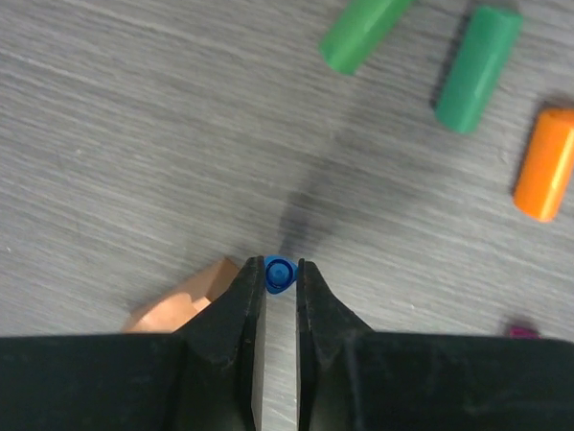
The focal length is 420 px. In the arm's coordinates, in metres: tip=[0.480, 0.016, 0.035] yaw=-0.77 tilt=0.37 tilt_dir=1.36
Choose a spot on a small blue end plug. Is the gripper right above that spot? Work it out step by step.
Small blue end plug: pixel (281, 268)
Spot straight below the gripper: (287, 242)
Gap right in the image ~ 0.002 m
Gap up in the image ~ 0.002 m
Image right, in the arm's axes = (cos(yaw), sin(yaw)) = (cos(-0.77), sin(-0.77)) = (0.718, -0.696)
Image up, in the arm's axes = (-sin(yaw), cos(yaw)) = (0.696, 0.718)
Move = gap right * image right + gap up * image up = 0.002 * (0.718, -0.696) + 0.002 * (0.696, 0.718) = (0.003, 0.000) m
Goal = tip + move = (0.480, 0.016) + (0.003, 0.000) = (0.483, 0.016) m
Distance to move = sqrt(0.003**2 + 0.000**2) = 0.003 m
Lined up (within 0.02 m)? 0.003 < 0.02, so yes
